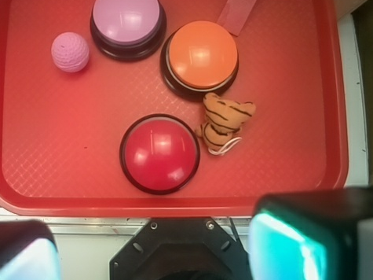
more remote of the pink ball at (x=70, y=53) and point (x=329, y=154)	Point (x=329, y=154).
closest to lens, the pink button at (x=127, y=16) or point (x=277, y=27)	The pink button at (x=127, y=16).
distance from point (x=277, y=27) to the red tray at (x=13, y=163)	13.8in.
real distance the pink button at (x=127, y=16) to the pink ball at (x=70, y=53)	2.7in.
